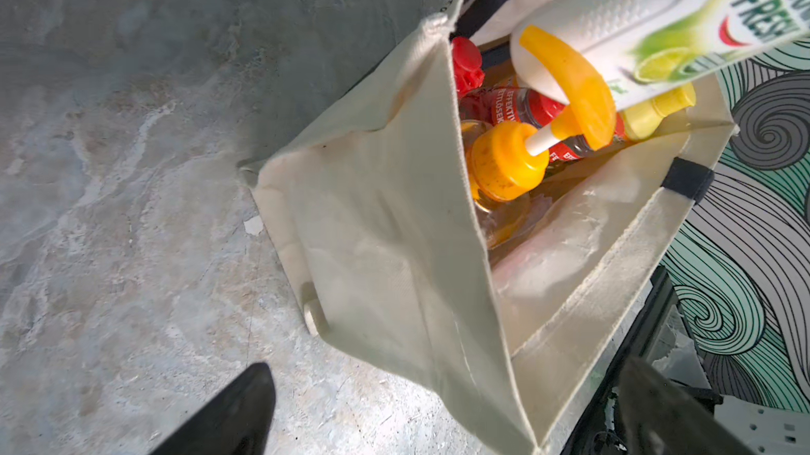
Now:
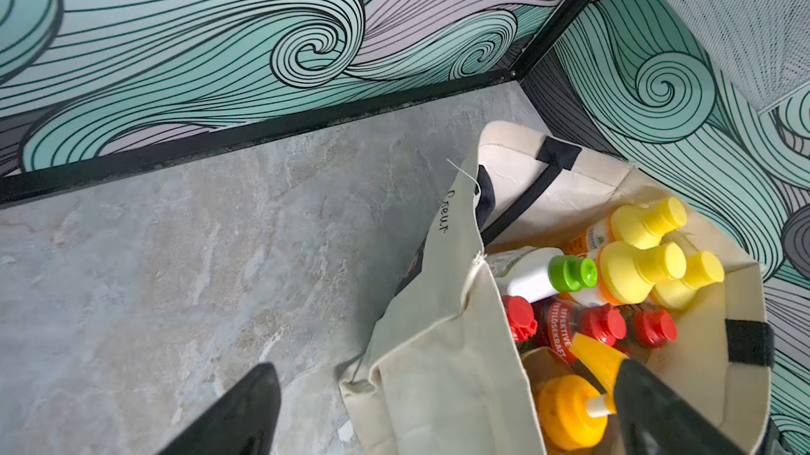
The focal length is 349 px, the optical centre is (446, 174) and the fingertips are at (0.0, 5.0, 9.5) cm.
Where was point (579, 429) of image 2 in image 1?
[517, 169]
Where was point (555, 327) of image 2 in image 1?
[499, 105]
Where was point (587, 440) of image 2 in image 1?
[526, 182]
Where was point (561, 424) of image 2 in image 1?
[494, 163]
